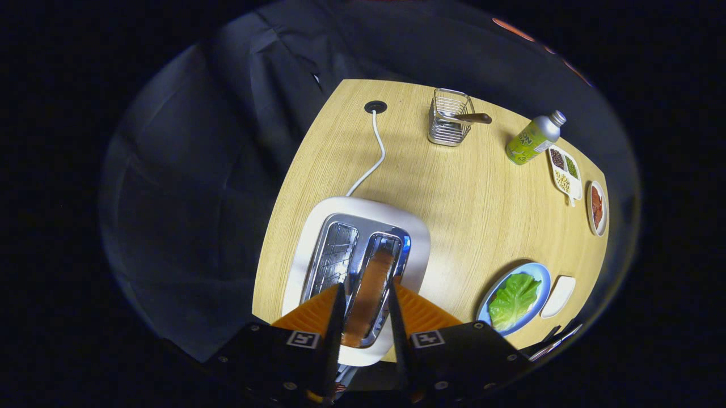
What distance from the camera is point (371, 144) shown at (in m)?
0.38

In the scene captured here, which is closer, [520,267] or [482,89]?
[520,267]

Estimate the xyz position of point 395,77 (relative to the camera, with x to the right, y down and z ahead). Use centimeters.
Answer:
(10.5, -58.8, 53.0)

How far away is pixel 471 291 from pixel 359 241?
10.73 inches

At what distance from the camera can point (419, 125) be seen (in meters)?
0.38

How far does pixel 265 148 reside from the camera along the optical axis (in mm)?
665

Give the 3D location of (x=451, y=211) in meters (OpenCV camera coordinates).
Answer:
(0.156, 0.000, 0.323)

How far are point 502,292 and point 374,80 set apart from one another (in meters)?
0.71

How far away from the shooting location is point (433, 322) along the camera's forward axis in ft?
0.27

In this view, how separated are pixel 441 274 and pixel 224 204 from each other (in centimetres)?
66.3

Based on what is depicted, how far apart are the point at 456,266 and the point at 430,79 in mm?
675

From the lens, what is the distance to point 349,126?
40.1 cm

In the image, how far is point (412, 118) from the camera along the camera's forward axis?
0.38m

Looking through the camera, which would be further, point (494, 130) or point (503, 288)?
point (494, 130)

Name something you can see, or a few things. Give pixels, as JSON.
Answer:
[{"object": "white cable", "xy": [383, 151]}, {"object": "blue plate", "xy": [541, 271]}]

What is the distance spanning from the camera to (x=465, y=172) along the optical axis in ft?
1.10

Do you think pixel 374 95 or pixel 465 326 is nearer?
pixel 465 326

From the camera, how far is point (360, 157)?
1.229ft
